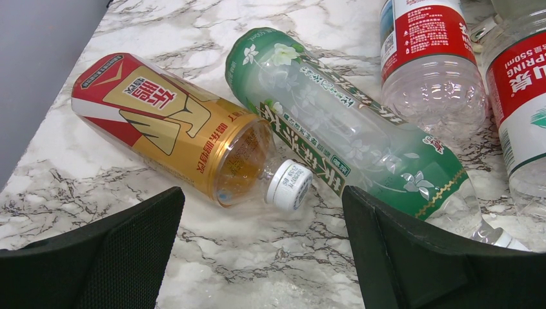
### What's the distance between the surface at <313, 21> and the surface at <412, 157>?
Around 9.0 in.

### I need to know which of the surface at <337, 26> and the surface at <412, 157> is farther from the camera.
The surface at <337, 26>.

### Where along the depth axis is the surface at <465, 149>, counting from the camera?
Around 8.2 in.

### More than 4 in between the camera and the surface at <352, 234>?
Yes.

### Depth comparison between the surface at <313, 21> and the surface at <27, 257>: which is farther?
The surface at <313, 21>.

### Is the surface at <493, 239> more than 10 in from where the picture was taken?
No.

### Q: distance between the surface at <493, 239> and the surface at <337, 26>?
Around 9.8 in.

